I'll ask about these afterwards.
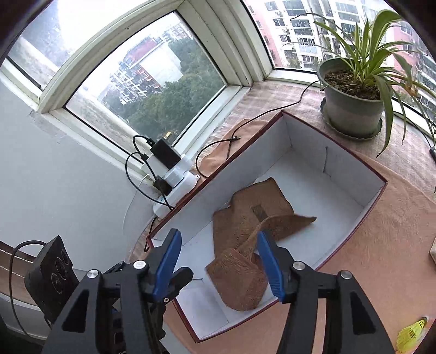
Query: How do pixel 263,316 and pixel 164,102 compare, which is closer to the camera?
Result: Pixel 263,316
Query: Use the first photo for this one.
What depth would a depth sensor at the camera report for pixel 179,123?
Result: 435 millimetres
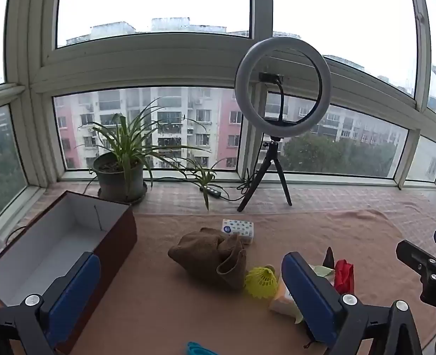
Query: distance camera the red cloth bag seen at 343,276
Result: 298 millimetres
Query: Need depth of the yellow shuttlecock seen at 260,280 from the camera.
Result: 356 millimetres
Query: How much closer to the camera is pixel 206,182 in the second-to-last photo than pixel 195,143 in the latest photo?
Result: 454 millimetres
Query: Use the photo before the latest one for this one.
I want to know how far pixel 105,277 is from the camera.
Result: 64 millimetres
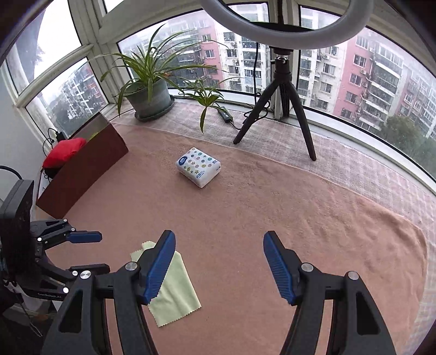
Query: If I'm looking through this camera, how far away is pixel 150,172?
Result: 351 millimetres
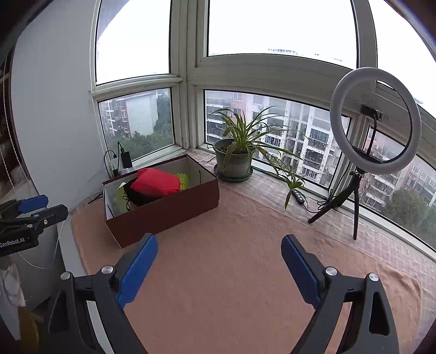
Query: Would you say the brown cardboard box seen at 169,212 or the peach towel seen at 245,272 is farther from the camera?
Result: The brown cardboard box
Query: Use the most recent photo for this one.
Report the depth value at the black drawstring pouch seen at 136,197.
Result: 369 millimetres
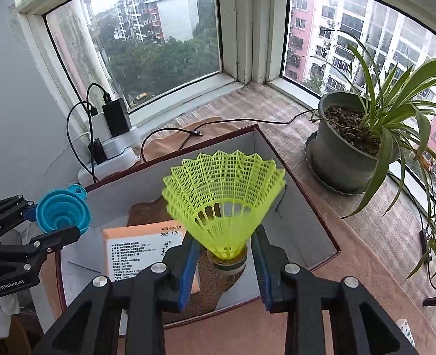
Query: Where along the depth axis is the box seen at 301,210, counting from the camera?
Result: 210 millimetres
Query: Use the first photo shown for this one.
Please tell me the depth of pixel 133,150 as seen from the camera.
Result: 355 millimetres
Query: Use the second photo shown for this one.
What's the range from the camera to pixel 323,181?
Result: 789 millimetres
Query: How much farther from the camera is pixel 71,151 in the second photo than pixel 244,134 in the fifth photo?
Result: 384 millimetres
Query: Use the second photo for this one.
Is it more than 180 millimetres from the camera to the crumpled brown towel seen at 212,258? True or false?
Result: True
